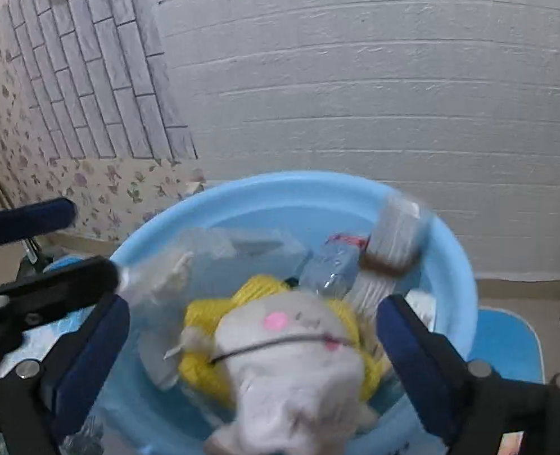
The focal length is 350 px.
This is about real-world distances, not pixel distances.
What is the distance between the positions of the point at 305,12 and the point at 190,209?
47.5cm

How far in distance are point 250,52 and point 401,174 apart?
411mm

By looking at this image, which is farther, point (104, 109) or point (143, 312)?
point (104, 109)

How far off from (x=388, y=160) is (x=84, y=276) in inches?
26.97

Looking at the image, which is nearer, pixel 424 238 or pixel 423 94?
pixel 424 238

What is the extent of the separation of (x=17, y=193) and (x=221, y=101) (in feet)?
4.128

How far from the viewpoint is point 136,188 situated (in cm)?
99.2

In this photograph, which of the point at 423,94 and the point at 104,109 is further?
the point at 104,109

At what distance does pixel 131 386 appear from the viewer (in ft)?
0.579

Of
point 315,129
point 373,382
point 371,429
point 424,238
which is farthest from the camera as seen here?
point 315,129

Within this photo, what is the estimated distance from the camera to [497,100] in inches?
21.29

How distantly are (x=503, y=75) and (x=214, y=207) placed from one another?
0.587 metres

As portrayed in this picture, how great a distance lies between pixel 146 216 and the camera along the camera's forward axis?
106.1cm

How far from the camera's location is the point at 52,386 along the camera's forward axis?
0.061 metres

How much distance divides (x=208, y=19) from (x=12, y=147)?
1070 millimetres

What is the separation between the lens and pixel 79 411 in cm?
6.7

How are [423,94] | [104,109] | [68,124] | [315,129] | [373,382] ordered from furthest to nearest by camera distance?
1. [68,124]
2. [104,109]
3. [315,129]
4. [423,94]
5. [373,382]

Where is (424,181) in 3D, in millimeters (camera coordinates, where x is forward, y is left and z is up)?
(709, -318, 96)

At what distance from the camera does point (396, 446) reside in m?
0.120

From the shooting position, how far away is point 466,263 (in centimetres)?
18.8

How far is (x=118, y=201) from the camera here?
3.464ft

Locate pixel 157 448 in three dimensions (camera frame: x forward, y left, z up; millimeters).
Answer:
(126, 52, -102)

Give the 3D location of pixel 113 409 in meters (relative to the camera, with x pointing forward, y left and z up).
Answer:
(0.145, 0.083, -0.096)
